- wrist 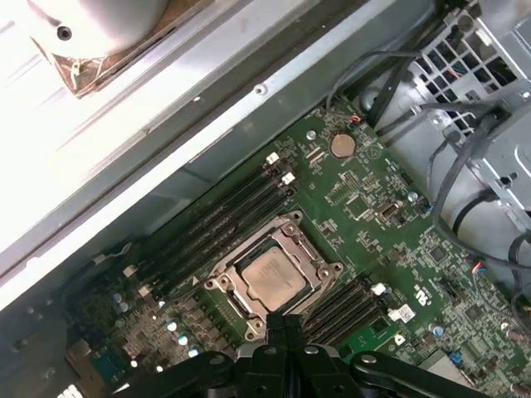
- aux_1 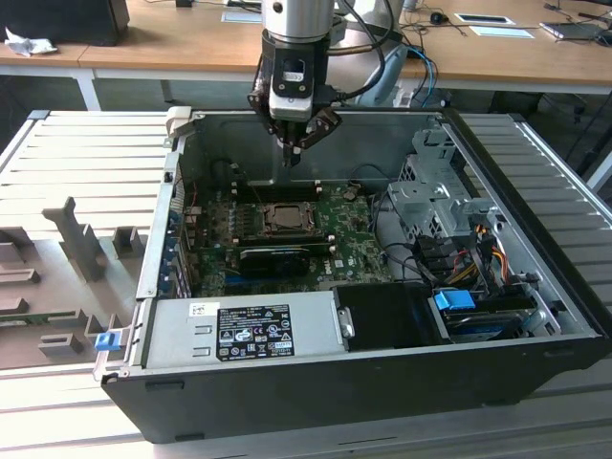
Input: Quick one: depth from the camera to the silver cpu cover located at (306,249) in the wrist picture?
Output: Somewhere near 27 centimetres.
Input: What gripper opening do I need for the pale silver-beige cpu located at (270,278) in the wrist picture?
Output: About 4 centimetres.
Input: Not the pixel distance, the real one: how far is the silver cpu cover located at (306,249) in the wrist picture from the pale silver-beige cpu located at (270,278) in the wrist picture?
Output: roughly 4 centimetres
